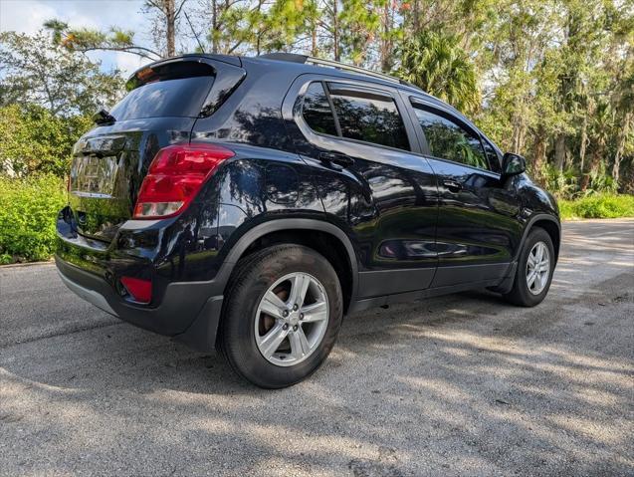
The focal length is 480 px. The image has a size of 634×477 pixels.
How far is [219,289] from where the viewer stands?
243 cm

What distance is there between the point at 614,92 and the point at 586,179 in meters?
5.10

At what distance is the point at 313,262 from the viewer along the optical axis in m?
2.73

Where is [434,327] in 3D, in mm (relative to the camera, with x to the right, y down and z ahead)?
(964, 727, 3943)

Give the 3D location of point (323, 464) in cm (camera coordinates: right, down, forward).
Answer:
(3, 96, 203)

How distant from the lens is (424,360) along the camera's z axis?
320 cm

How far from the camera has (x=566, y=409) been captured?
2576mm

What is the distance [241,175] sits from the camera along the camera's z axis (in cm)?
243

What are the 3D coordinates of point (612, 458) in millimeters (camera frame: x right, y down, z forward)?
(1313, 977, 2135)

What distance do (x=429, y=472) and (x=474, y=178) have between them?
2.44 m

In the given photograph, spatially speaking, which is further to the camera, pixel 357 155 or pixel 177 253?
pixel 357 155

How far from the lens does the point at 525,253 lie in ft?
14.4

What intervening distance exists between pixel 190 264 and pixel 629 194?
1287 inches

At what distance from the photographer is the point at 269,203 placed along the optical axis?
2.52m

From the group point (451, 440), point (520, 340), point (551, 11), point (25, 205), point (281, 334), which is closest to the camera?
point (451, 440)

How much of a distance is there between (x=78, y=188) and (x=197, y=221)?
1.15 meters

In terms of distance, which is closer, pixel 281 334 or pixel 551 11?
pixel 281 334

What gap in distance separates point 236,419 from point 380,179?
1646 mm

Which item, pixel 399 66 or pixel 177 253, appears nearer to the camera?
pixel 177 253

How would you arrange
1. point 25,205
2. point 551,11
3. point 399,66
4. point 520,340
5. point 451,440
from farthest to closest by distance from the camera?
1. point 551,11
2. point 399,66
3. point 25,205
4. point 520,340
5. point 451,440

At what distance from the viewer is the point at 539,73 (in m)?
22.1

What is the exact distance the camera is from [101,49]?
11.9 meters

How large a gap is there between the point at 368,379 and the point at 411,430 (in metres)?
0.58
